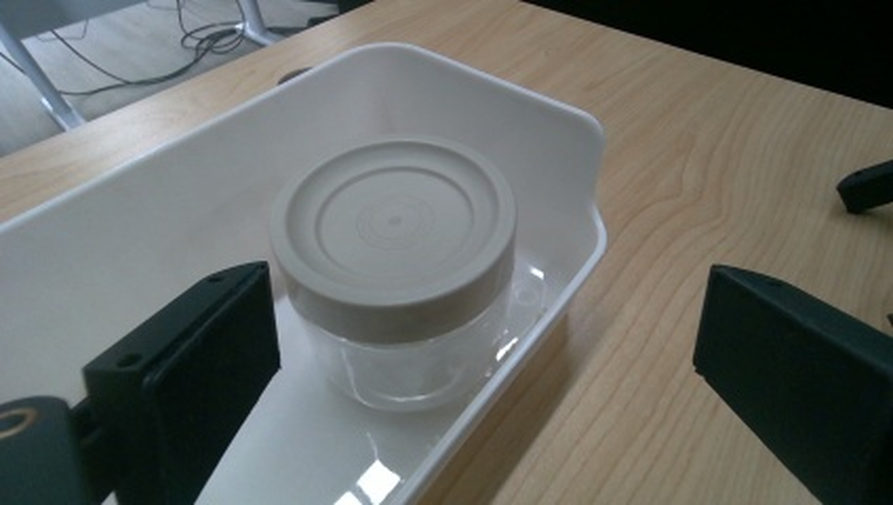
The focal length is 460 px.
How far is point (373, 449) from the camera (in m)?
0.186
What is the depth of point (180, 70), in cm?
163.5
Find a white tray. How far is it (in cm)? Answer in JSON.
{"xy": [106, 251], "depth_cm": 16.6}
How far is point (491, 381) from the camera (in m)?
0.148
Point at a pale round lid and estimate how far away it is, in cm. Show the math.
Position in the image: (392, 230)
Edge pixels: (272, 239), (512, 239)
Span in the image = 512 − 272 = 240 px
Physical span ≈ 7.3 cm
Distance = focal length × physical span ÷ span in the image = 460 × 7.3 ÷ 240 = 14.0 cm
